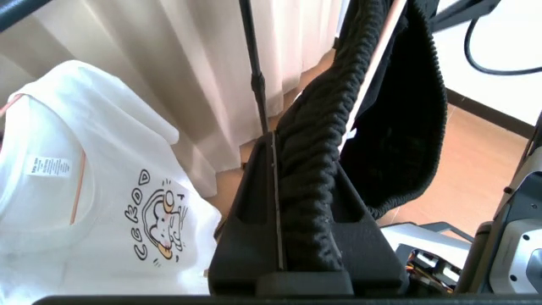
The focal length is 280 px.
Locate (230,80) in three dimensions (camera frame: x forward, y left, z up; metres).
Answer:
(1.017, 0.139, 0.259)

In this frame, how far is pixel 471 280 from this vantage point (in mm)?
444

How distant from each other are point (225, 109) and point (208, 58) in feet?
0.951

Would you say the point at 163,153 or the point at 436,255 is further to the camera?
the point at 436,255

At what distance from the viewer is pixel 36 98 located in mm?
336

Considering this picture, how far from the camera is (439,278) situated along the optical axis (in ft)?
3.379

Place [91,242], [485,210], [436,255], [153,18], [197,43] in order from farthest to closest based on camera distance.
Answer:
[485,210] > [436,255] > [197,43] > [153,18] > [91,242]

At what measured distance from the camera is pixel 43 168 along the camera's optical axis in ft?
1.081

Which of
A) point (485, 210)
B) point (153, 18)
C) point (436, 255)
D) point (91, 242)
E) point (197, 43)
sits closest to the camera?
point (91, 242)

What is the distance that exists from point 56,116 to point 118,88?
0.162 metres

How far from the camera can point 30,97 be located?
33.1 cm

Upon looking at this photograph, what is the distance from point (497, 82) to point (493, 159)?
380 millimetres

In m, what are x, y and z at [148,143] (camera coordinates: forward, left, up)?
(0.604, 0.261, 0.018)

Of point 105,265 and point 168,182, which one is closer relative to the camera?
point 105,265

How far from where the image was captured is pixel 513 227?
15.78 inches

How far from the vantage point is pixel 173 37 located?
68.5cm

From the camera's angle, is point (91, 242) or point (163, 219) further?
point (163, 219)

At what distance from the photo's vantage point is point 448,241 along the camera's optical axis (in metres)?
0.999

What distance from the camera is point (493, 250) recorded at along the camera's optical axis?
0.402m

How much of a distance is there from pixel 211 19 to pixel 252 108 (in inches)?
20.61

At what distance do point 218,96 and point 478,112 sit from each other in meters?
1.399

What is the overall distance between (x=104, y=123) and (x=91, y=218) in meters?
0.164

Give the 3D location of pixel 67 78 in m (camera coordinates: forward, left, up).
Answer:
(0.397, 0.290, 0.106)
